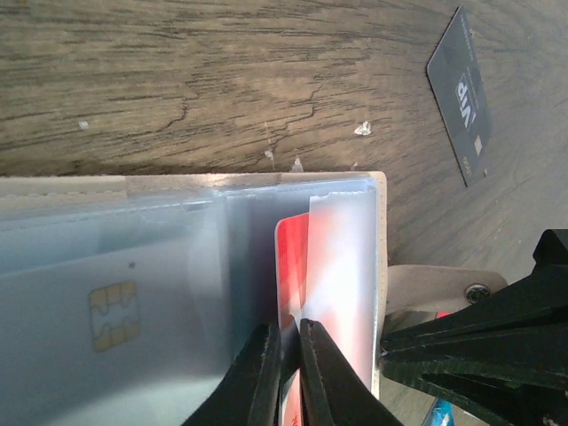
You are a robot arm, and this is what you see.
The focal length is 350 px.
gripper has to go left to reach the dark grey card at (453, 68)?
no

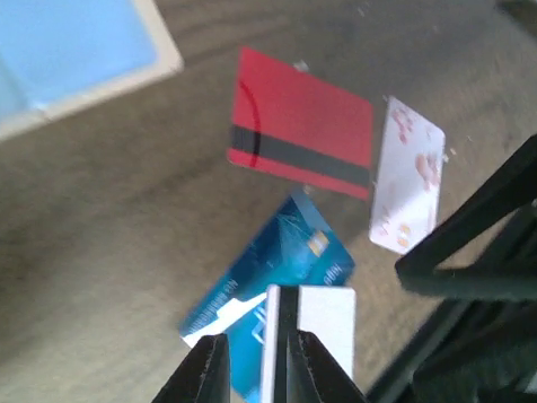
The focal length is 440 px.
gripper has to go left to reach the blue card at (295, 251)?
no

